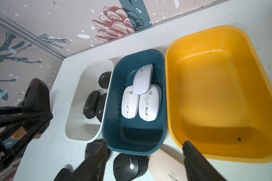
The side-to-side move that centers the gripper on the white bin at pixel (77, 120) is 242 millimeters left.
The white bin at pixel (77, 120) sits 368 millimeters from the camera.
